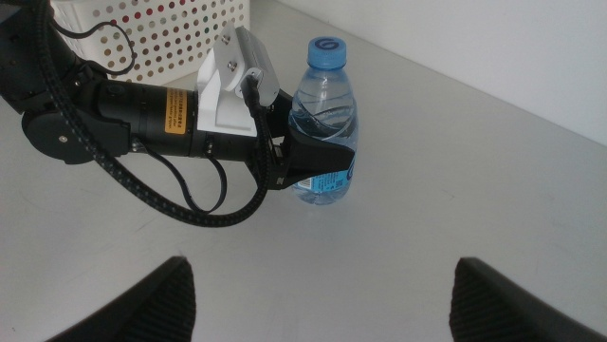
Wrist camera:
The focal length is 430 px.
<question>Is the blue label at (327, 183) found on the right side of the jaws from the camera's view? (Y/N)</question>
<answer>Y</answer>
<question>How far past the fingertips, in the pointing direction, is the blue label at (327, 183) (centimetres)?</question>
<answer>approximately 30cm</answer>
